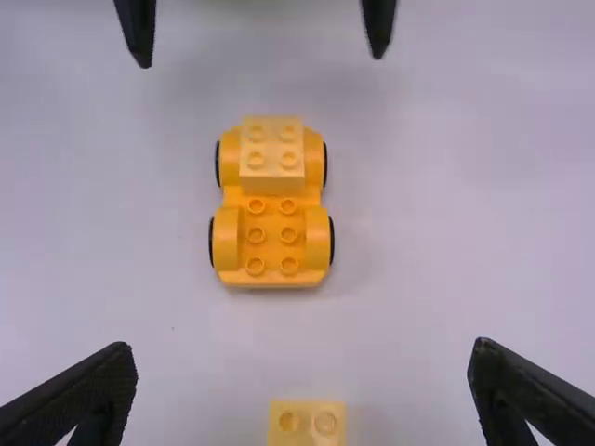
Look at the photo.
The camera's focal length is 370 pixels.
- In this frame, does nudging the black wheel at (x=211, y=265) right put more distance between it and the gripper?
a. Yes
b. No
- b.
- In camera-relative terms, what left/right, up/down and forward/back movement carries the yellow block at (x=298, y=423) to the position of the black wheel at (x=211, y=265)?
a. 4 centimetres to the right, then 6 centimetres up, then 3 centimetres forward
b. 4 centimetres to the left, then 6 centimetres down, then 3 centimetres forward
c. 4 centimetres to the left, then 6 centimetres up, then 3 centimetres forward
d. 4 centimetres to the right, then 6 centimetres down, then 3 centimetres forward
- c.
